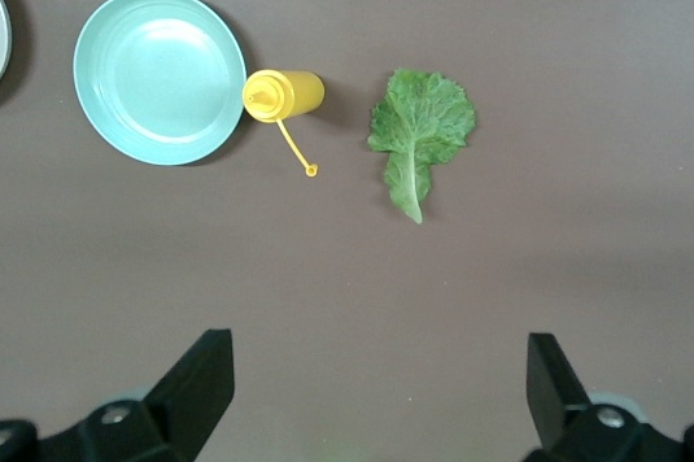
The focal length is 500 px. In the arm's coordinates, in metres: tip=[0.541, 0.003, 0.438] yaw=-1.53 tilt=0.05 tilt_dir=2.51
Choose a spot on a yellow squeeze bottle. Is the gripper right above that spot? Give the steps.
Yellow squeeze bottle: at (283, 96)
Going straight down, the gripper lands at: (417, 156)
Gap right in the image ~ -0.114 m
Gap up in the image ~ 0.073 m
Image right, in the arm's axes = (cos(yaw), sin(yaw)) = (cos(-1.53), sin(-1.53)) = (0.041, -0.999)
Image up, in the arm's axes = (-sin(yaw), cos(yaw)) = (0.999, 0.041)
Move = gap right * image right + gap up * image up = -0.114 * (0.041, -0.999) + 0.073 * (0.999, 0.041) = (0.068, 0.117) m
New position = tip + move = (0.541, 0.003) + (0.068, 0.117) = (0.609, 0.120) m
Length of the move = sqrt(0.068**2 + 0.117**2) = 0.135 m
Lined up (within 0.02 m)? 0.135 >= 0.02, so no
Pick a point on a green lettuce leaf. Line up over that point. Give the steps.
Green lettuce leaf: at (418, 126)
Going straight down, the gripper lands at: (417, 156)
Gap right in the image ~ 0.001 m
Gap up in the image ~ 0.034 m
Image right, in the arm's axes = (cos(yaw), sin(yaw)) = (cos(-1.53), sin(-1.53)) = (0.041, -0.999)
Image up, in the arm's axes = (-sin(yaw), cos(yaw)) = (0.999, 0.041)
Move = gap right * image right + gap up * image up = 0.001 * (0.041, -0.999) + 0.034 * (0.999, 0.041) = (0.034, 0.000) m
New position = tip + move = (0.541, 0.003) + (0.034, 0.000) = (0.575, 0.003) m
Length of the move = sqrt(0.034**2 + 0.000**2) = 0.034 m
Lined up before the move (within 0.02 m)? 0.034 >= 0.02, so no
